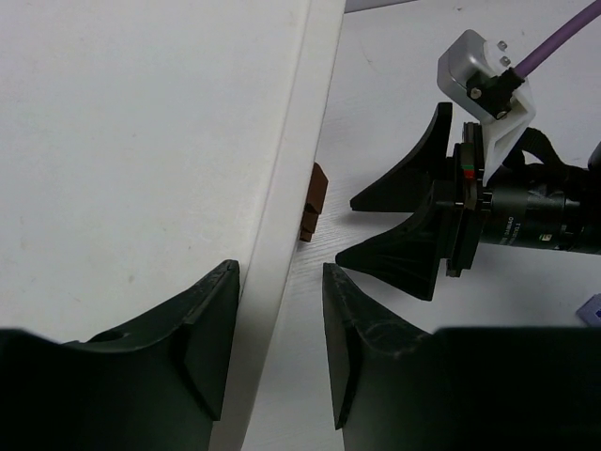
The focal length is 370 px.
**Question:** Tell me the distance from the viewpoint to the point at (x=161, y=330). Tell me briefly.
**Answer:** Looking through the camera, the point at (x=161, y=330) is about 3.1 inches away.

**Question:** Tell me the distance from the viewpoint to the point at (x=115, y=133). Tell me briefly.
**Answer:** Looking through the camera, the point at (x=115, y=133) is about 6.1 inches away.

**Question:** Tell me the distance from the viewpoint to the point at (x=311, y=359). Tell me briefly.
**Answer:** Looking through the camera, the point at (x=311, y=359) is about 14.9 inches away.

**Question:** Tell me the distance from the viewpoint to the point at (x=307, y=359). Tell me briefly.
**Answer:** Looking through the camera, the point at (x=307, y=359) is about 14.9 inches away.

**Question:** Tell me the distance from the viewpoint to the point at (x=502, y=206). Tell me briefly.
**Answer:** Looking through the camera, the point at (x=502, y=206) is about 9.2 inches away.

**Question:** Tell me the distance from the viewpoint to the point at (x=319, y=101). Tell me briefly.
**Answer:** Looking through the camera, the point at (x=319, y=101) is about 6.0 inches away.

